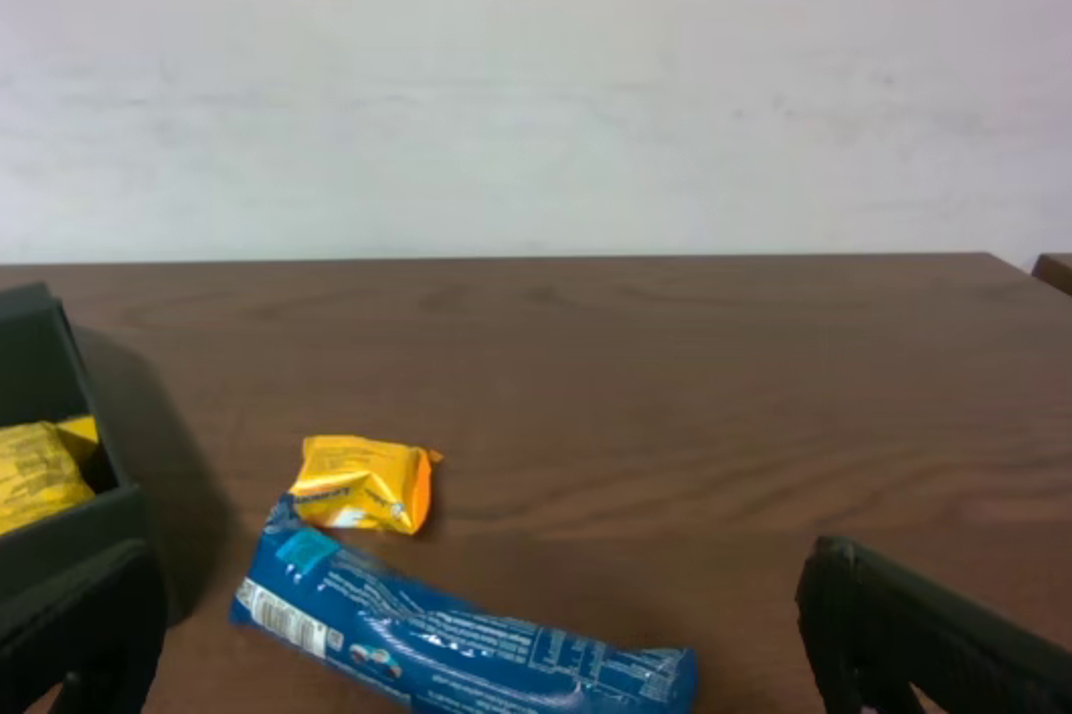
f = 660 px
The yellow packet at x=359, y=490 is roughly 42 millimeters across.
The overall length of the yellow packet at x=359, y=490 works out to 62 millimeters.
The segment joining the blue wrapper at x=454, y=660 and the yellow packet at x=359, y=490 has a length of 106 millimeters.
The estimated depth of the yellow packet at x=359, y=490 from the camera is 311 millimeters.
The blue wrapper at x=454, y=660 has a depth from the camera of 225 millimeters.
